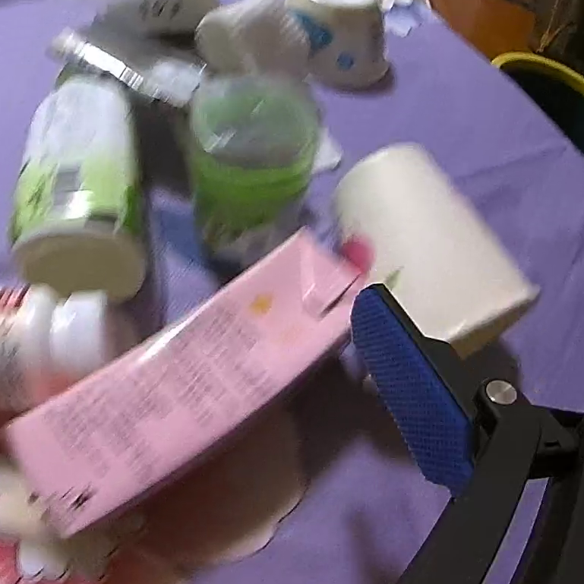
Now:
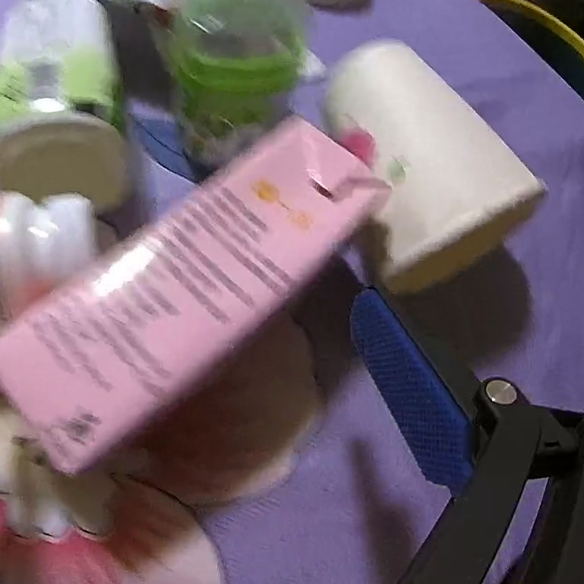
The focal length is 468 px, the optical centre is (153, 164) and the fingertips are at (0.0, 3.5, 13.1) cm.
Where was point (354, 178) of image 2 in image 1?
[344, 294]
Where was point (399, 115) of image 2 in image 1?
[399, 222]
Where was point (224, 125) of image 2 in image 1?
[234, 229]
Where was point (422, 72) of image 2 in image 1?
[427, 176]
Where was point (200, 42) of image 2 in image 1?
[215, 149]
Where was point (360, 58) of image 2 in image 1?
[369, 160]
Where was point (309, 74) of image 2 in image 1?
[325, 165]
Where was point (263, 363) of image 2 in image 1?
[252, 448]
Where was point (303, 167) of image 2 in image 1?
[298, 282]
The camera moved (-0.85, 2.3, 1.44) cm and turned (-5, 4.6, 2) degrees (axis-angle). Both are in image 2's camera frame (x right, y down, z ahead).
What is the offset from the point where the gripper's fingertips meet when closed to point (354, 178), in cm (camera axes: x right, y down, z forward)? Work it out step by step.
Same point in image 1: (344, 294)
Lens distortion: too large to triangulate
Estimated depth ≈ 13.6 cm
Right of the camera ≈ 6.3 cm
Down from the camera ≈ 0.4 cm
Offset = (right, down, depth) - fingertips = (6.3, 0.4, 13.6) - (0.0, 3.5, 13.1) = (6.3, -3.1, 0.5) cm
If I closed now, would that point be between the fingertips? no
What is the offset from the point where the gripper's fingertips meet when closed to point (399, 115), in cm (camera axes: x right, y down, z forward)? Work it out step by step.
Same point in image 1: (399, 222)
Lens distortion: too large to triangulate
Estimated depth ≈ 15.1 cm
Right of the camera ≈ 8.9 cm
Down from the camera ≈ -1.8 cm
Offset = (right, down, depth) - fingertips = (8.9, -1.8, 15.1) - (0.0, 3.5, 13.1) = (8.9, -5.3, 2.0) cm
If I closed now, would that point be between the fingertips? no
